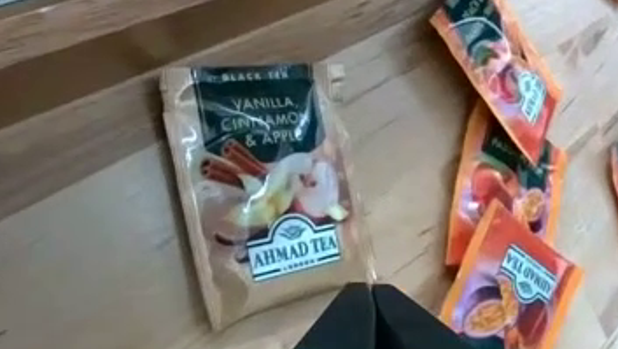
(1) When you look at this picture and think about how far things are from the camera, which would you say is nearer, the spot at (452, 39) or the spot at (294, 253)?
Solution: the spot at (294, 253)
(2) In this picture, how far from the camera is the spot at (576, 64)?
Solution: 28.9 centimetres
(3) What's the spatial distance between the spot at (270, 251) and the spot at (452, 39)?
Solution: 11.4 centimetres
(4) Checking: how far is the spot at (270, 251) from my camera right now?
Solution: 17.3 centimetres
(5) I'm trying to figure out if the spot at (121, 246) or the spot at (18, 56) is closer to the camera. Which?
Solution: the spot at (18, 56)
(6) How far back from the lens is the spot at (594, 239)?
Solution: 27.1 centimetres
